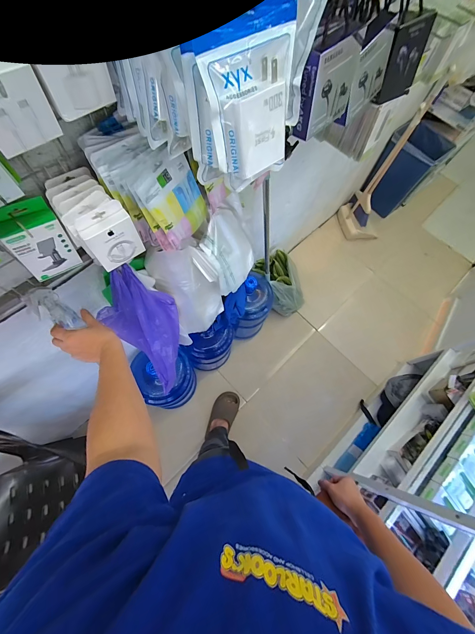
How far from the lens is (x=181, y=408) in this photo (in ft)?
4.386

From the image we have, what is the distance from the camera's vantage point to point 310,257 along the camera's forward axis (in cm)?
182.1

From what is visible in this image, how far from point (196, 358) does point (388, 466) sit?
0.864 m

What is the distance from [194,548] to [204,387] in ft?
4.103

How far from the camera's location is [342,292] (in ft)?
5.773

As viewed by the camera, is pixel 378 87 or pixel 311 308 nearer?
pixel 378 87

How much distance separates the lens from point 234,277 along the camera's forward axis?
797mm

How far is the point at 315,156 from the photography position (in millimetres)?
1077

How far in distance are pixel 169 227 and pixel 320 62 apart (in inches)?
11.10

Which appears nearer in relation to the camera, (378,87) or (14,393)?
(378,87)

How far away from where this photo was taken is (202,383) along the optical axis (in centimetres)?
141.1

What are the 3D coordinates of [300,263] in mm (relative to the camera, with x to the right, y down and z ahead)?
(430, -366, 1822)

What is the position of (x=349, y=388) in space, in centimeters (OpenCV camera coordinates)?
(62.0, 39.2, 146.6)

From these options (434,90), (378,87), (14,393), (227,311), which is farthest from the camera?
(434,90)

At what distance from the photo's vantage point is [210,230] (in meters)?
0.673

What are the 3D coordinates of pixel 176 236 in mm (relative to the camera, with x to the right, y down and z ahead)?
(-105, -139, 460)

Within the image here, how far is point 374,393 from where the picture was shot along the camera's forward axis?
1441 mm

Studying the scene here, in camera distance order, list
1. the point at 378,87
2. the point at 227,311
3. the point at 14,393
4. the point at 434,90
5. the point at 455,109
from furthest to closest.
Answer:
1. the point at 455,109
2. the point at 434,90
3. the point at 227,311
4. the point at 14,393
5. the point at 378,87

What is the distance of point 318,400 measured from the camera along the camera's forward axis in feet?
4.711

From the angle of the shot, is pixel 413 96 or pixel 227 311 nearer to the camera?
pixel 227 311

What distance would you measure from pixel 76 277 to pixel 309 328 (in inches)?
49.02

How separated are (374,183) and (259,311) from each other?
1.126 m

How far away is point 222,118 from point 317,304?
5.353 feet
